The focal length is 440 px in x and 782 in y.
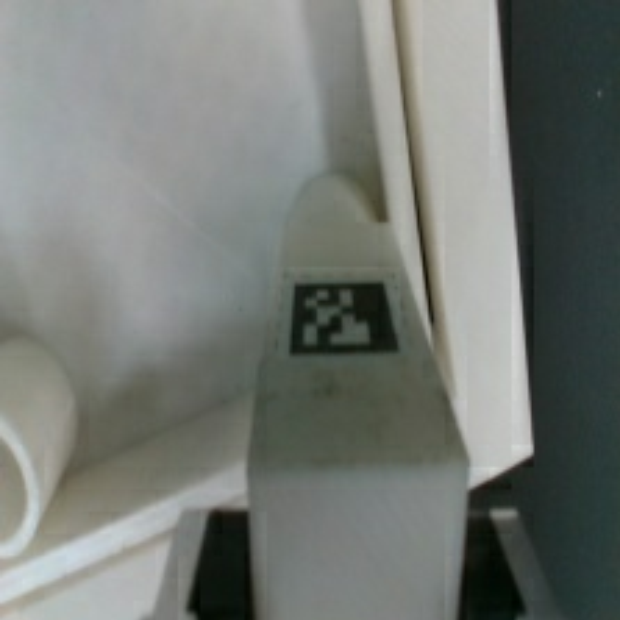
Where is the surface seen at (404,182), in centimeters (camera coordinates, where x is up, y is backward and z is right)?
(2.0, -12.0, 2.6)

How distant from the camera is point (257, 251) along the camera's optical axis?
153 millimetres

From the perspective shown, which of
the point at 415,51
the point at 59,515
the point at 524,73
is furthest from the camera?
the point at 59,515

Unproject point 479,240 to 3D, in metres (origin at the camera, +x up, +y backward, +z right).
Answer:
(0.011, -0.123, 0.048)

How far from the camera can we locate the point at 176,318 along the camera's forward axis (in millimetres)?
159

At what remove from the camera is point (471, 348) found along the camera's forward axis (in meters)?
0.13

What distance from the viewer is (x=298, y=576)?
0.198 ft

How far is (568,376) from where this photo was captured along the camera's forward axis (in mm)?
164

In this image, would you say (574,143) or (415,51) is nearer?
(415,51)

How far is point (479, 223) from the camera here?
122 mm

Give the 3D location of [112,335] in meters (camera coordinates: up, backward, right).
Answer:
(-0.005, -0.162, -0.072)

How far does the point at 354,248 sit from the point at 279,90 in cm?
5.3

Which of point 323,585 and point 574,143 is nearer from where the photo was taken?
point 323,585

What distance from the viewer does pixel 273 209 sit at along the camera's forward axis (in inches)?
5.89

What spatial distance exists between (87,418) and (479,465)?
142 millimetres

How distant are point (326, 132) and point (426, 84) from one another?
39mm

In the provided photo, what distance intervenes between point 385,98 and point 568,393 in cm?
10.5

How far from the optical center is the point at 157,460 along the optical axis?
160 millimetres

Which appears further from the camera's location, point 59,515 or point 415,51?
point 59,515

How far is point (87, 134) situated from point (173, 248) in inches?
1.32

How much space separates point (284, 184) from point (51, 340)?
92 millimetres

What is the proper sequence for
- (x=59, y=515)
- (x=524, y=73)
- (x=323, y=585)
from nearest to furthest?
(x=323, y=585), (x=524, y=73), (x=59, y=515)

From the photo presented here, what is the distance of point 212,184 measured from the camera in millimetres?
148
